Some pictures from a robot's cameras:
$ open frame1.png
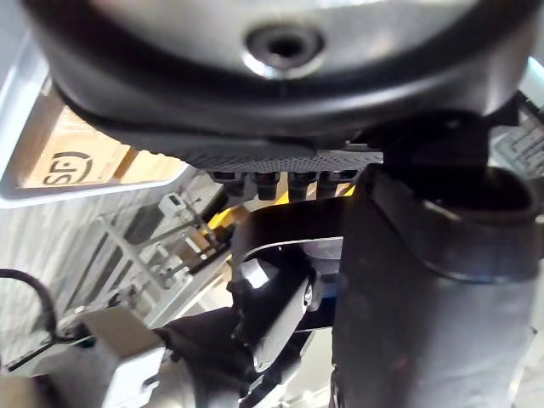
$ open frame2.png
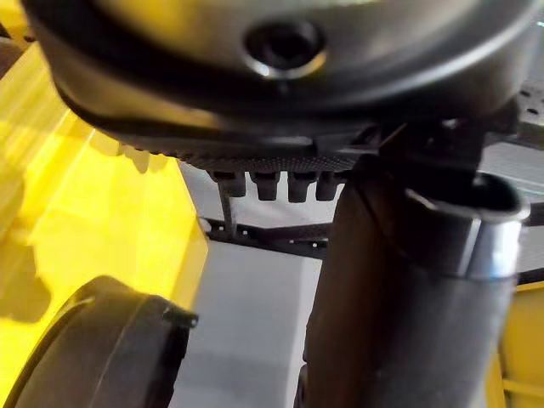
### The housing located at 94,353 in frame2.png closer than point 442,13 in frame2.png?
no

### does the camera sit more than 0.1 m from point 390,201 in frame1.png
no

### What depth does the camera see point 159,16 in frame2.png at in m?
0.041 m or so.

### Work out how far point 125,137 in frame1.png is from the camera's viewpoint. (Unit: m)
Depth: 0.060 m.

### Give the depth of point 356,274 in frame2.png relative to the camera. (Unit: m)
Estimated at 0.056 m.

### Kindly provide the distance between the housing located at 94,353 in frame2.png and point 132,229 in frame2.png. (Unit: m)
It comes to 0.124 m.

